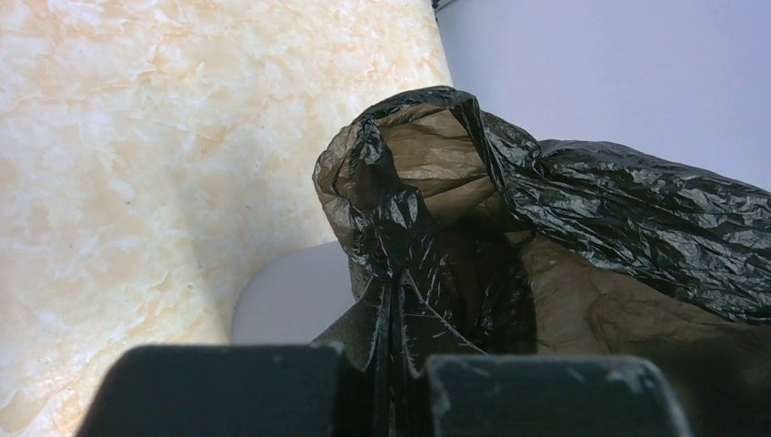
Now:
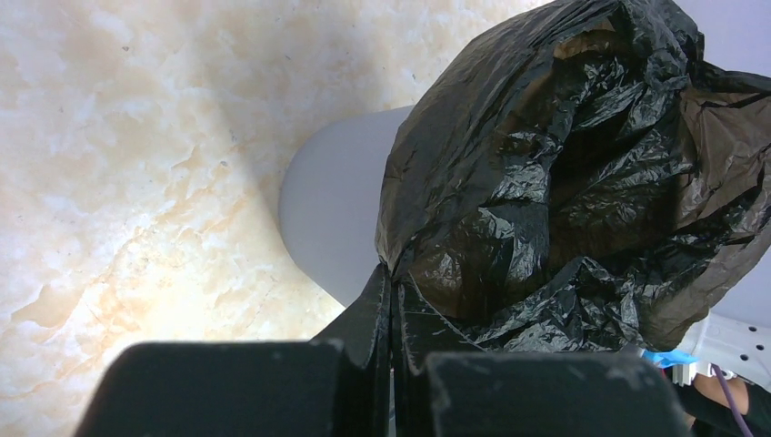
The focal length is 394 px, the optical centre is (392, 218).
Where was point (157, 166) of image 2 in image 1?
[136, 288]
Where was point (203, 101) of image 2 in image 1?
[179, 239]
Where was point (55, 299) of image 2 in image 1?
[23, 405]
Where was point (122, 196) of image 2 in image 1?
[102, 312]
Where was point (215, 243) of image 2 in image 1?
hidden
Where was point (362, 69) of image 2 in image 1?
[306, 215]
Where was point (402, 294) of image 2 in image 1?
on the gripper
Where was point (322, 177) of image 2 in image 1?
[268, 295]
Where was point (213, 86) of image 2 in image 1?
[188, 228]
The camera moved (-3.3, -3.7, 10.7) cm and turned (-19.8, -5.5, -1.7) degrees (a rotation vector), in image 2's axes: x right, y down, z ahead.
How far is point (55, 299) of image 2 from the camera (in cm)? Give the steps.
Same point in image 1: (23, 405)
Lens distortion: small
Without the rotation = (23, 405) rotated by (19.8, 5.5, 1.7) degrees = (112, 240)
Disparity in y = 240 - 299 = -59 px
Pixels from centre = 240 - 218 = 22 px
Depth = (focal length * move down - pixels from centre * move ahead) / disparity = (394 * (-3.7) - 22 * 10.7) / (-59) = (-1457.8 - 235.4) / (-59) = -1693.2 / (-59) = 28.7 cm
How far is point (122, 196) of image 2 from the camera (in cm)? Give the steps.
Same point in image 1: (102, 312)
Lens distortion: small
Without the rotation = (102, 312) rotated by (19.8, 5.5, 1.7) degrees = (160, 165)
Disparity in x = 160 - 122 = 38 px
Pixels from centre = 160 - 392 = -232 px
Depth = (focal length * move right - pixels from centre * move ahead) / disparity = (394 * (-3.3) - (-232) * 10.7) / 38 = (-1300.2 - (-2482.4)) / 38 = 1182.2 / 38 = 31.1 cm
